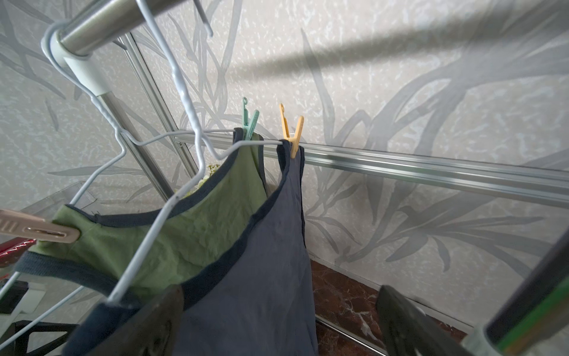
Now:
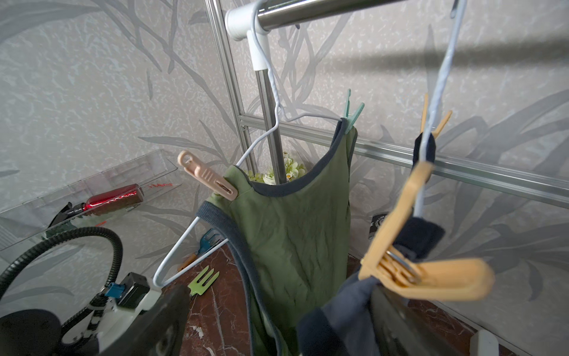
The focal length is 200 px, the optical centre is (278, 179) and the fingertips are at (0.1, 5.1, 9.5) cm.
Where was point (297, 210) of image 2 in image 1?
[193, 230]
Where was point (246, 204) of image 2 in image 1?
[97, 241]
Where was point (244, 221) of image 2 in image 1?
[104, 259]
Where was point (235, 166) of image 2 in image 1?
[66, 206]
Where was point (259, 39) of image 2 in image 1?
[80, 64]
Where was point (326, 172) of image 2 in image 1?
[224, 184]
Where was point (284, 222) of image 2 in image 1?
[171, 247]
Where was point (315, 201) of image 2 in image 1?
[217, 216]
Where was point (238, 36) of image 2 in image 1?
[62, 62]
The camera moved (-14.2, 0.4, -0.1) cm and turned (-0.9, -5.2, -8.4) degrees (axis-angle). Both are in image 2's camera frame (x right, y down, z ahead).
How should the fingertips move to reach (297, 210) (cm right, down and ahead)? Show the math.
Same point in image 1: (193, 230)
Lens distortion: small
Corrected for the turn = (193, 230) rotated by (0.9, 5.2, 8.4) degrees = (208, 214)
Parallax in x = 208 − 297 = -89 px
Pixels from centre = 208 − 278 = -70 px
Depth = (focal length × move right − pixels from centre × move ahead) ÷ parallax = (200 × (-14.2) − (-70) × (-0.1)) ÷ (-89) = (-2840 − 7) ÷ (-89) = -2847 ÷ (-89) = 32.0 cm
Right of the camera ≈ 3.2 cm
Down from the camera ≈ 4.6 cm
From the fingertips = (right, down, depth) − fingertips = (3.2, 4.6, 32.0) − (0.1, 5.1, 9.5) = (3.1, -0.5, 22.5) cm
Between the fingers? no
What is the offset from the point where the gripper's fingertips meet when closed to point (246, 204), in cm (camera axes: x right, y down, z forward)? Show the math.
Same point in image 1: (97, 241)
Lens distortion: small
Corrected for the turn = (97, 241) rotated by (0.9, 5.2, 8.4) degrees = (122, 209)
Parallax in x = 122 − 246 = -124 px
Pixels from centre = 122 − 278 = -156 px
Depth = (focal length × move right − pixels from centre × move ahead) ÷ parallax = (200 × (-14.2) − (-156) × (-0.1)) ÷ (-124) = (-2840 − 15.6) ÷ (-124) = -2855.6 ÷ (-124) = 23.0 cm
Right of the camera ≈ -3.7 cm
Down from the camera ≈ 2.7 cm
From the fingertips = (right, down, depth) − fingertips = (-3.7, 2.7, 23.0) − (0.1, 5.1, 9.5) = (-3.8, -2.4, 13.5) cm
Between the fingers? no
